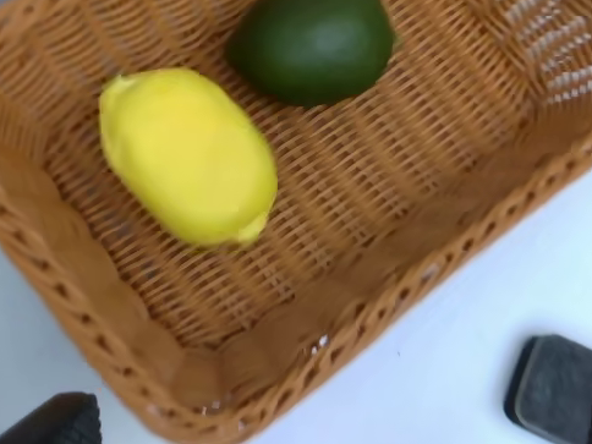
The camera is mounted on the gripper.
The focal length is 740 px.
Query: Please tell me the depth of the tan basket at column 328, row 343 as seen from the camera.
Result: 29.7 centimeters
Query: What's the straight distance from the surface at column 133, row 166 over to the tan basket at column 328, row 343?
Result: 11.1 centimeters
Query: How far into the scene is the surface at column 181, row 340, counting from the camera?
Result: 35.3 centimeters
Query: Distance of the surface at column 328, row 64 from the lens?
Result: 33.7 centimeters
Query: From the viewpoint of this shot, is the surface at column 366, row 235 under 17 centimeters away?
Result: no
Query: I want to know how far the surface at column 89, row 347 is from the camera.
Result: 28.7 centimeters
